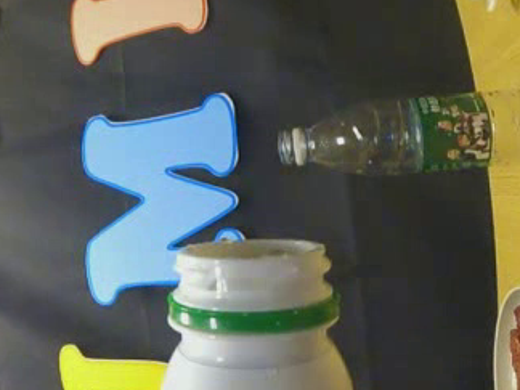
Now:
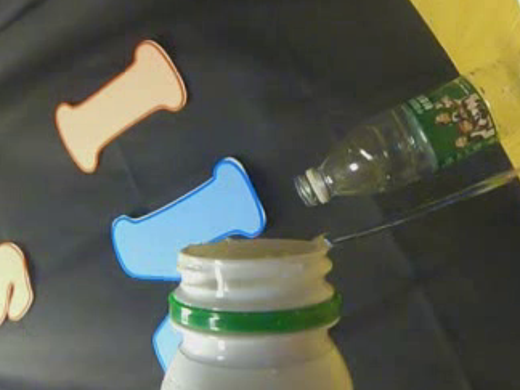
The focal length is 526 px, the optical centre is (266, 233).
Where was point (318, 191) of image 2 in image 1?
[297, 152]
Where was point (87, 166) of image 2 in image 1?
[85, 58]
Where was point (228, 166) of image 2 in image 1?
[220, 100]
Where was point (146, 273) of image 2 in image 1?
[106, 179]
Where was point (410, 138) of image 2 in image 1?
[405, 133]
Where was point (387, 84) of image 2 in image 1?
[401, 74]
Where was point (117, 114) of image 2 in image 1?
[132, 19]
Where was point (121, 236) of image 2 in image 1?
[93, 135]
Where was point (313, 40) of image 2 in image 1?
[352, 10]
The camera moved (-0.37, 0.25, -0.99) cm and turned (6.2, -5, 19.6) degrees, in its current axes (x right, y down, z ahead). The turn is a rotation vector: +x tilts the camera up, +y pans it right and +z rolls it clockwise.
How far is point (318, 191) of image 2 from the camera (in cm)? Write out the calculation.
In image 1: (297, 152)
Lens distortion: too large to triangulate
Depth: about 38.8 cm
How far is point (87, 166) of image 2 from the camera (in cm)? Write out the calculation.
In image 1: (85, 58)
Lens distortion: too large to triangulate
Depth: about 90.6 cm
